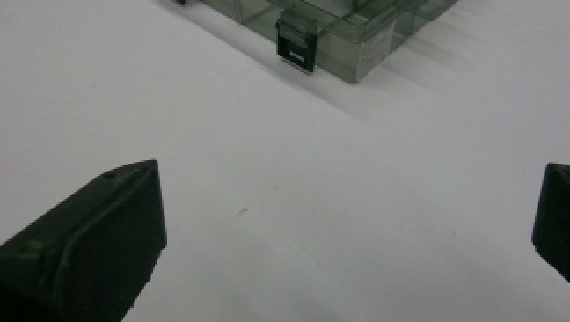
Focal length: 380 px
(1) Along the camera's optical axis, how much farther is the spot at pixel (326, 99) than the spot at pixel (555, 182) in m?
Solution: 0.140 m.
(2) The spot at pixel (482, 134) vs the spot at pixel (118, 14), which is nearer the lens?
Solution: Going with the spot at pixel (482, 134).
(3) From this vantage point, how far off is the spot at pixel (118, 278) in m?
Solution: The depth is 0.071 m.
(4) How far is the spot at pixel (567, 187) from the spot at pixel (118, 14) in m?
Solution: It's about 0.291 m.
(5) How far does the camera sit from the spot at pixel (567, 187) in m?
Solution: Looks like 0.074 m.
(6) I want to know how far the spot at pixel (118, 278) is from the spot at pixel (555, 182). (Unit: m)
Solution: Looks like 0.089 m.
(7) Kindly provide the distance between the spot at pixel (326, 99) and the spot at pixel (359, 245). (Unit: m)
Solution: ~0.090 m
